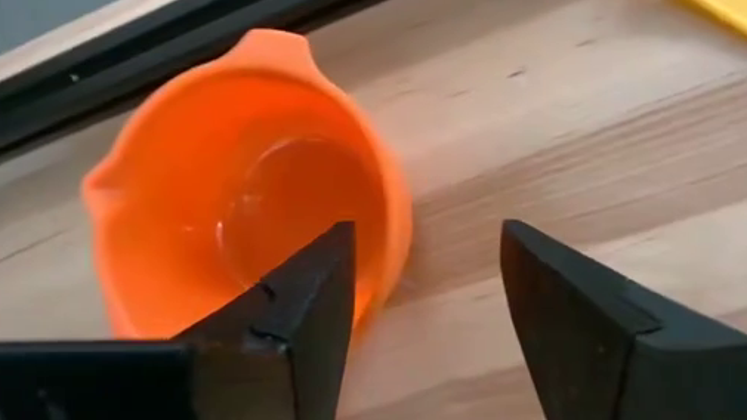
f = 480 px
> How far laterally do the gripper fingers have to travel to be aligned with the orange cup (cm)?
left: 5.8 cm
> What's the along-axis gap between the gripper tips and the orange cup (cm)?
5.6 cm
